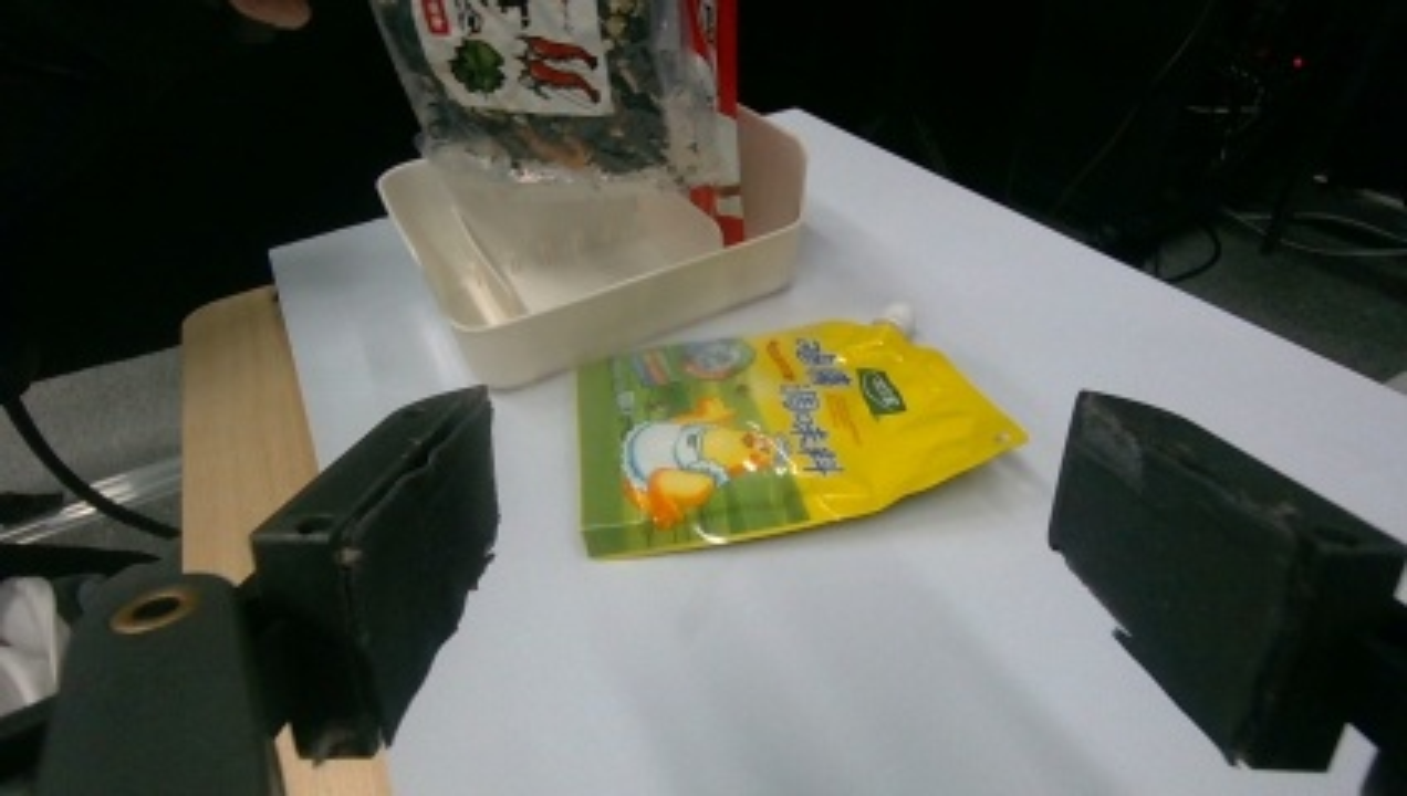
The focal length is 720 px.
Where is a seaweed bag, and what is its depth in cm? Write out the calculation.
Position in the image: (764, 436)
Edge pixels: (582, 462), (989, 401)
Apparent size = sqrt((989 - 582)**2 + (462 - 401)**2) = 412 px
True size ~ 19.9 cm
Depth = focal length * true size / apparent size = 720 * 19.9 / 412 = 34.8 cm
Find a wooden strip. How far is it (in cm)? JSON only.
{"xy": [247, 442], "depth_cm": 41.9}
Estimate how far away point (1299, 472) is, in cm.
33.0
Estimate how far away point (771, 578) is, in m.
0.306
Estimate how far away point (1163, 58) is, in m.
1.265
